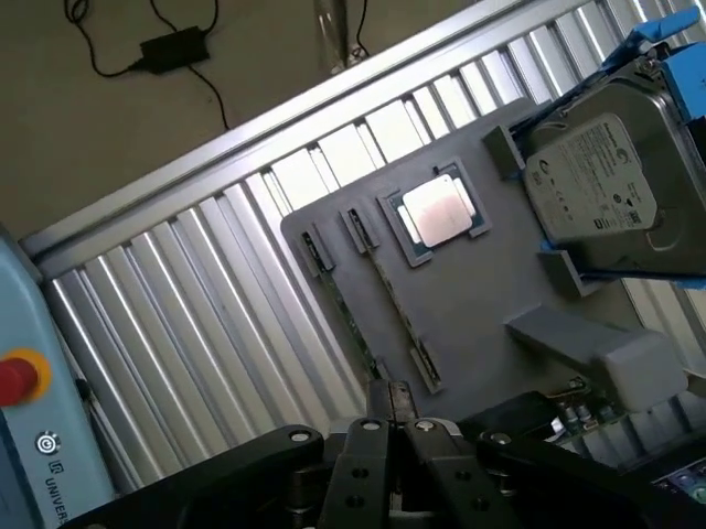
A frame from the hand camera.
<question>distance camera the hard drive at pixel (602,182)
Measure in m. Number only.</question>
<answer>0.225</answer>
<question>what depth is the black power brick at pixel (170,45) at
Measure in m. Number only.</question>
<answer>1.149</answer>
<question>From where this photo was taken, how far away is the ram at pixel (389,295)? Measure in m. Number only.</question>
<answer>0.321</answer>
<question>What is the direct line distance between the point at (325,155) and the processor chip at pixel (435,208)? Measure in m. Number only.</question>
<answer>0.091</answer>
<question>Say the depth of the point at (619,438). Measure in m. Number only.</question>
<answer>0.331</answer>
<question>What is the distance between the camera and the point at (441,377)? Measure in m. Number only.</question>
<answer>0.302</answer>
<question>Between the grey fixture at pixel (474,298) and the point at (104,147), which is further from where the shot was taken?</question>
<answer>point at (104,147)</answer>
